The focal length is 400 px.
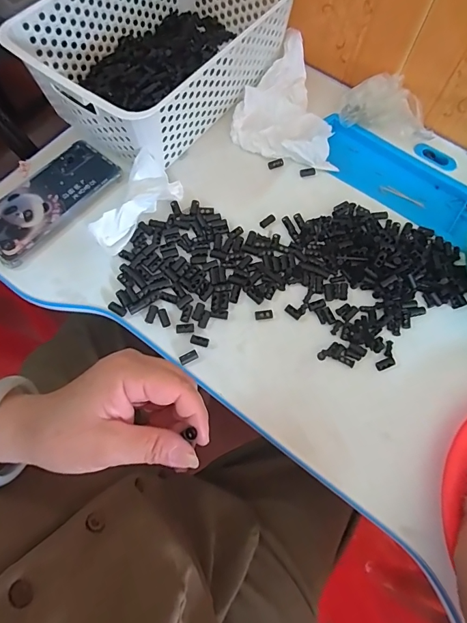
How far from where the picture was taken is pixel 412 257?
1.412ft

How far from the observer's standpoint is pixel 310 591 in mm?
453

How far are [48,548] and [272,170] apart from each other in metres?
0.424

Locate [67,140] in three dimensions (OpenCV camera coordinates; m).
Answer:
(-0.206, -0.218, 0.493)

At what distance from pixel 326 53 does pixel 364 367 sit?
434 millimetres

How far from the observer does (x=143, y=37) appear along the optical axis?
552 mm

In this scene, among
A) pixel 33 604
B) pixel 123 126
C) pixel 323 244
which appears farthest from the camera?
pixel 323 244

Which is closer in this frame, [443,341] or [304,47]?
[443,341]

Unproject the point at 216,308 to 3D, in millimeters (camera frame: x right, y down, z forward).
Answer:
(-17, -7, 422)

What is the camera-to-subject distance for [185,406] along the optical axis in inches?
10.47

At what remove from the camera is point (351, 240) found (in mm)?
439

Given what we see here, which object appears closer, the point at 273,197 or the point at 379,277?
the point at 379,277

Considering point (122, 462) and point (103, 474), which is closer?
point (122, 462)

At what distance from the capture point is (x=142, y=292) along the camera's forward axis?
16.83 inches

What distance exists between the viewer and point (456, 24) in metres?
0.406

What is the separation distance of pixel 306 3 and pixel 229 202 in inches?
11.25

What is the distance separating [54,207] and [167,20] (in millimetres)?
351

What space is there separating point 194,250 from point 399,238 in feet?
0.760

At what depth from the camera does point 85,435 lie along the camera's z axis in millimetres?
250

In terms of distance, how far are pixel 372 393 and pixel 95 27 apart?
0.551 metres

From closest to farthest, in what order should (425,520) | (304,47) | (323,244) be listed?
(425,520) < (323,244) < (304,47)

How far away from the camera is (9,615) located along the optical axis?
9.17 inches

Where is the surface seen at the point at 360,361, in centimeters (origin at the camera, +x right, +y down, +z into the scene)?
(12.9, 4.7, 41.0)
